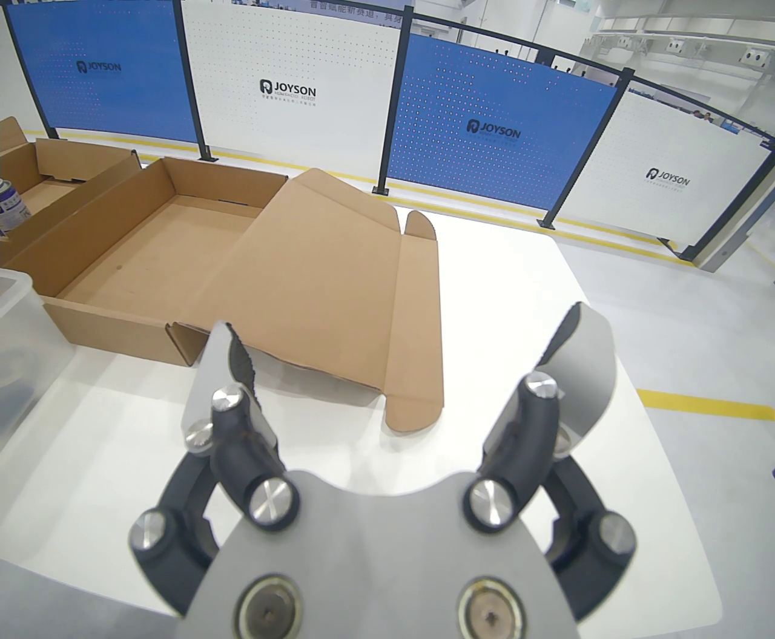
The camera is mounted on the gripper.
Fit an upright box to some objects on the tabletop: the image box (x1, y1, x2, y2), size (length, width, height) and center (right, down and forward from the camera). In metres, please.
- open cardboard box: [8, 159, 443, 431], [0.542, 0.364, 0.067], [-0.189, -0.099, 0.378] m

